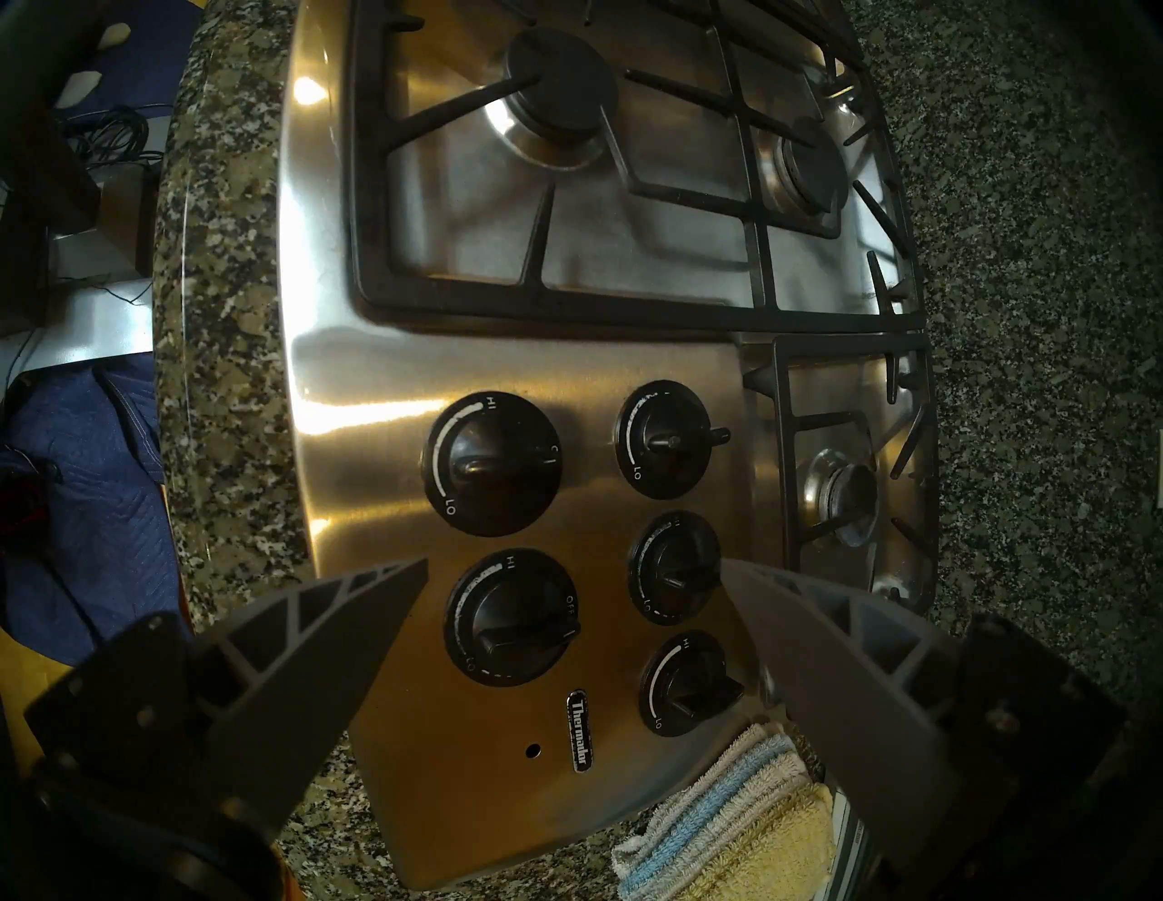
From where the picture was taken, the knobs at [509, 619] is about 8in away.
